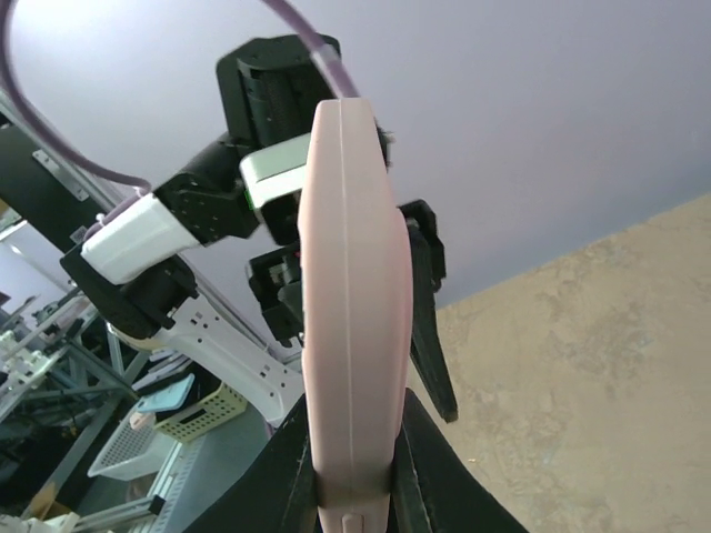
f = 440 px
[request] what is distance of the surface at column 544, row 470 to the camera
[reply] 18.2 inches
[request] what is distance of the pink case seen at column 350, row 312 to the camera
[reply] 2.1 inches
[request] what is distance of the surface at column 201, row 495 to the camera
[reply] 30.9 inches
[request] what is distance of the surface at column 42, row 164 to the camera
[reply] 31.3 inches
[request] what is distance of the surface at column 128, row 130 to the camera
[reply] 28.4 inches
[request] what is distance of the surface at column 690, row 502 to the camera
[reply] 14.5 inches
